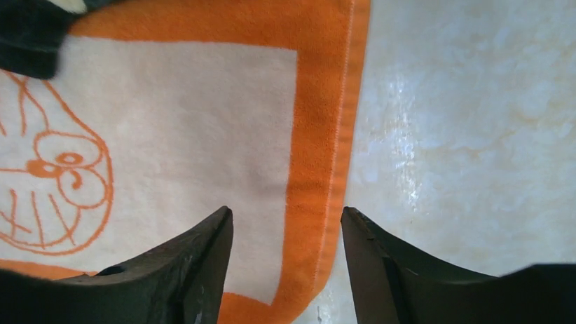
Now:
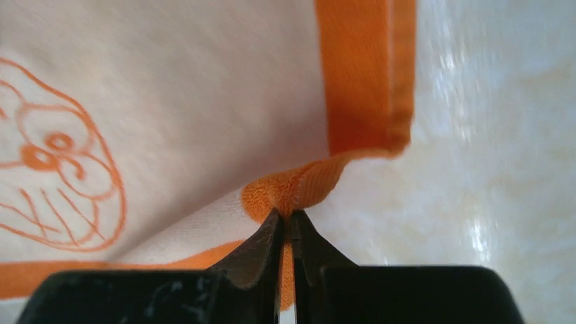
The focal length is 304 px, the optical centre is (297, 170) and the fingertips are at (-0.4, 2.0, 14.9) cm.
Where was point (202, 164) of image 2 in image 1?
[187, 194]
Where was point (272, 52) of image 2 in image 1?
[260, 125]
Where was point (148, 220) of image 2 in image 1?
[123, 235]
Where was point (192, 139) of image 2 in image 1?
[185, 175]
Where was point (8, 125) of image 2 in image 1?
[24, 141]
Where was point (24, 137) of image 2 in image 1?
[36, 154]
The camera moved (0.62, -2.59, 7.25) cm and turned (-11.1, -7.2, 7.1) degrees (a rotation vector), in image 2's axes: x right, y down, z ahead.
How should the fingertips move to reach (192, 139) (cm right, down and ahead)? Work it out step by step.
Match in image 1: (185, 175)
Lens distortion: small
With the camera's turn undone = (185, 175) rotated by (11.1, 7.2, -7.1) degrees = (224, 128)
Parallax in x = 224 - 192 = 32 px
Pixels from centre = 224 - 297 = -73 px
Depth = (focal length * move right - pixels from centre * move ahead) / parallax = (304 * 0.62 - (-73) * 7.25) / 32 = (188.48 - (-529.25)) / 32 = 717.73 / 32 = 22.4 cm
Right of the camera = (x - centre x) * depth / focal length = (192 - 297) * 22.4 / 304 = -7.7 cm
Down from the camera = (y - centre y) * depth / focal length = (139 - 170) * 22.4 / 304 = -2.3 cm
Offset = (right, down, depth) - fingertips = (-7.7, -2.3, 22.4) - (-0.4, 2.0, 14.9) = (-7.3, -4.3, 7.5) cm
Would the fingertips close on that exact spot? no
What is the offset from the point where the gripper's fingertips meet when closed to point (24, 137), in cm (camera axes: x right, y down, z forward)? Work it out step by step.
Match in image 1: (36, 154)
Lens distortion: small
With the camera's turn undone = (36, 154) rotated by (11.1, 7.2, -7.1) degrees = (89, 126)
Parallax in x = 89 - 24 = 65 px
Pixels from centre = 89 - 297 = -208 px
Depth = (focal length * move right - pixels from centre * move ahead) / parallax = (304 * 0.62 - (-208) * 7.25) / 65 = (188.48 - (-1508)) / 65 = 1696.48 / 65 = 26.1 cm
Right of the camera ~ -23.8 cm
Down from the camera ~ -2.8 cm
Offset = (right, down, depth) - fingertips = (-23.8, -2.8, 26.1) - (-0.4, 2.0, 14.9) = (-23.4, -4.8, 11.2) cm
Would the fingertips close on that exact spot? no
